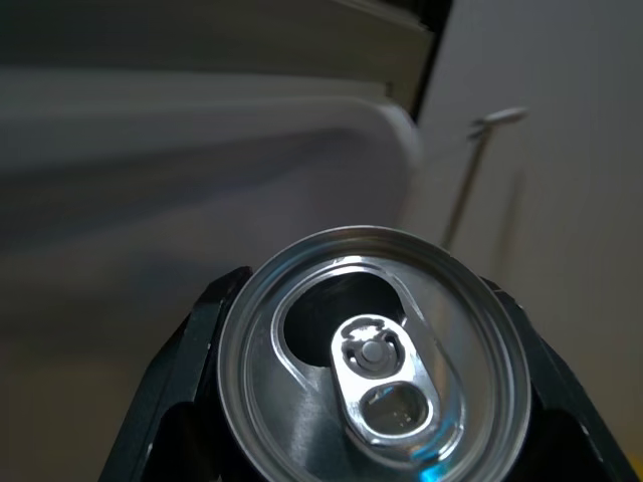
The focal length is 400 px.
Question: Is pixel 340,241 less than 200 mm out from the lens? Reply YES or NO.
Answer: YES.

Question: What is the true 3D distance from pixel 212,362 to pixel 545,405? Report lengths in mm.
Answer: Roughly 56 mm.

Question: Depth estimate for pixel 284,348, please. Report lengths in mm.
Answer: Somewhere near 73 mm.

Question: Please report the distance between the lens and pixel 330,289. Report lengths in mm.
Answer: It's roughly 79 mm from the lens.

Question: What distance separates pixel 545,405 from the camera? Report lengths in mm.
Answer: 64 mm or so.

Question: Next, the distance between pixel 356,331 and pixel 330,289. Report lengths in mm.
Answer: Roughly 10 mm in a straight line.

Question: Tell me how far into the scene pixel 356,331 sits, measured from the camera. Report lengths in mm.
Answer: Its depth is about 74 mm.

Question: What's the depth to pixel 289,327? Report lengths in mm.
Answer: Somewhere near 76 mm.

